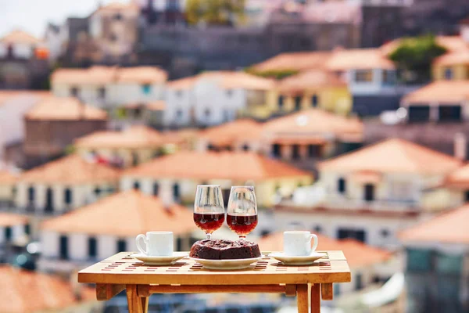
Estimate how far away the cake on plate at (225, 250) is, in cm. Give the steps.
Edge pixels: (190, 249), (259, 249)
Actual size ≈ 30.9 cm
Size in pixels = 259 − 190 = 69 px
Focal length ≈ 1050 px
Depth = focal length × actual size / size in pixels = 1050 × 30.9 / 69 = 470.2 cm
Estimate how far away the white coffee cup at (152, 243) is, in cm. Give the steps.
Edge pixels: (135, 243), (173, 243)
Actual size ≈ 17.7 cm
Size in pixels = 173 − 135 = 38 px
Depth = focal length × actual size / size in pixels = 1050 × 17.7 / 38 = 489.1 cm
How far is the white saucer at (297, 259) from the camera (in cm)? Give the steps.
Edge pixels: (269, 256), (325, 256)
Actual size ≈ 25.6 cm
Size in pixels = 325 − 269 = 56 px
Depth = focal length × actual size / size in pixels = 1050 × 25.6 / 56 = 480.0 cm
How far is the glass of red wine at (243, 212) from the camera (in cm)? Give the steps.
Edge pixels: (241, 185), (241, 239)
Actual size ≈ 25.2 cm
Size in pixels = 239 − 185 = 54 px
Depth = focal length × actual size / size in pixels = 1050 × 25.2 / 54 = 490.0 cm
